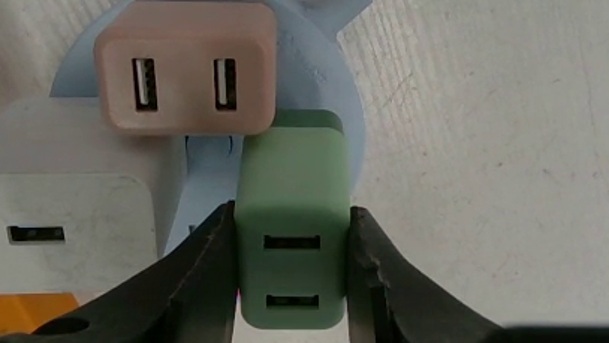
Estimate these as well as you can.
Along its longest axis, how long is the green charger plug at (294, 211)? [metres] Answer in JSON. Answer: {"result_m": 0.055}
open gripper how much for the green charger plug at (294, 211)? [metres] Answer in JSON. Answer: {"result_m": 0.025}
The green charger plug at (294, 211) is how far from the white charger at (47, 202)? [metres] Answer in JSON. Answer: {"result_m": 0.055}
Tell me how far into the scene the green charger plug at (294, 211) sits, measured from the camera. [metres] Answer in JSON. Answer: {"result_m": 0.127}
